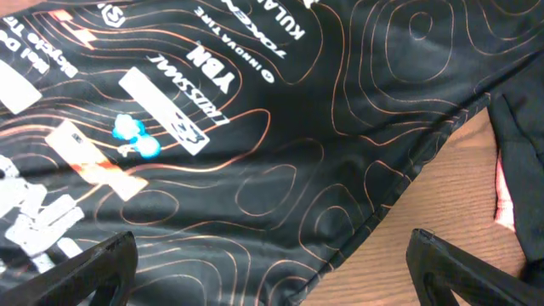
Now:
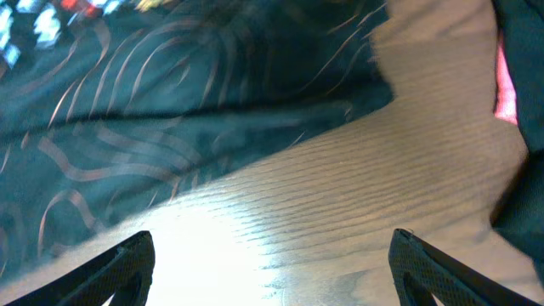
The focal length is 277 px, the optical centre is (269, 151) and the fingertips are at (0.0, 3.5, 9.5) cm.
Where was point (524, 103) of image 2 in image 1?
[521, 214]
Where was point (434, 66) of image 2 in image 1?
[443, 171]
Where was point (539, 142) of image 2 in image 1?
[535, 252]
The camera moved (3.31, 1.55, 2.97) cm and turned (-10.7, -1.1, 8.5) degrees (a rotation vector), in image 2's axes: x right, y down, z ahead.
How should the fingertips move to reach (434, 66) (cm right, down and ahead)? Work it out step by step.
Match in image 1: (443, 171)
Lens distortion: small
Corrected for the turn = (443, 171) rotated by (10.7, 1.1, -8.5) degrees = (450, 92)
Shift in y = 92 - 66 = 26 px
Pixels from centre = 92 - 151 = -59 px
Depth = (focal length * move down - pixels from centre * move ahead) / shift = (277 * 1.55 - (-59) * 2.97) / 26 = (429.35 - (-175.23)) / 26 = 604.58 / 26 = 23.3 cm
Right of the camera: about 14.1 cm
Down from the camera: about -7.2 cm
From the fingertips = (right, down, depth) - fingertips = (14.1, -7.2, 23.3) - (0.0, 3.5, 9.5) = (14.1, -10.7, 13.8) cm
If I closed now, would that point be between the fingertips? no
